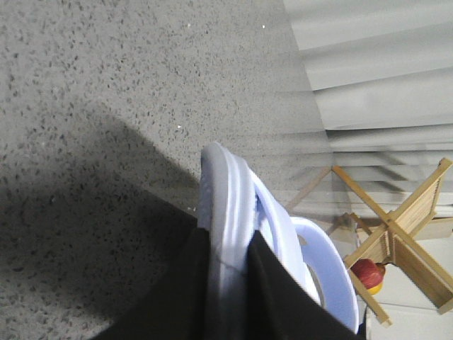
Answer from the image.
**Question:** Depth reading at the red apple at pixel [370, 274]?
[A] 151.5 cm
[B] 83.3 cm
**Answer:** [B] 83.3 cm

